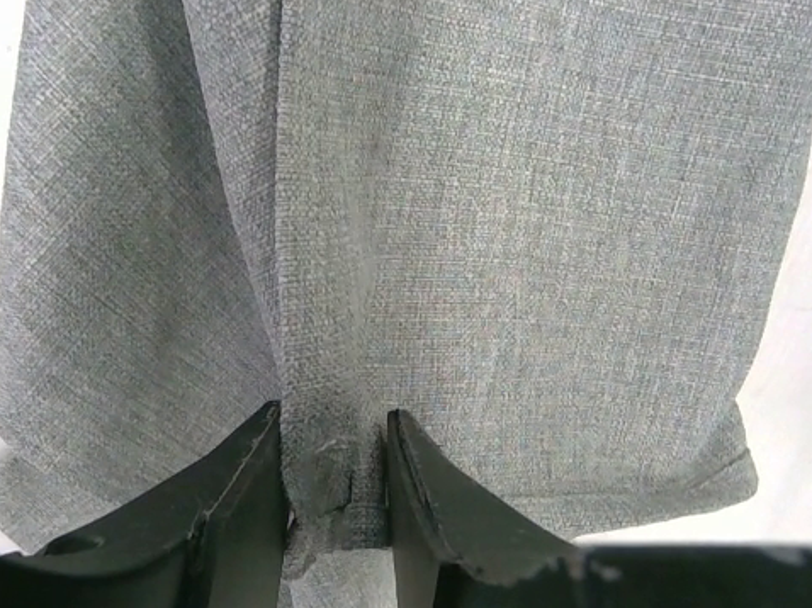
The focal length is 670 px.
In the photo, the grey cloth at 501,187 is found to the right of the gripper.
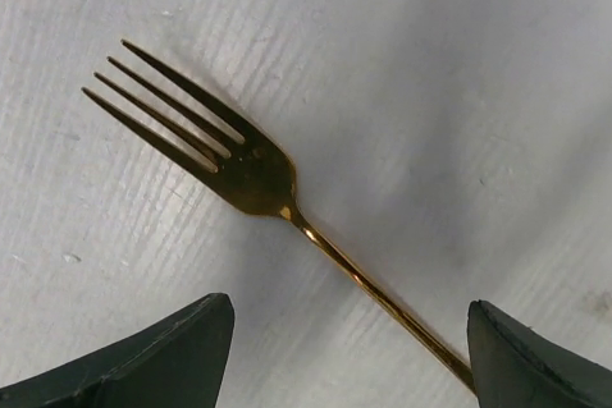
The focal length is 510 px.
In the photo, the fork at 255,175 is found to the left of the gripper.
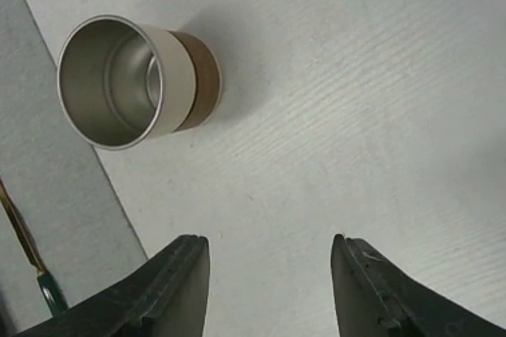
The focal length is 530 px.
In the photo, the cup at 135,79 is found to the left of the gripper.
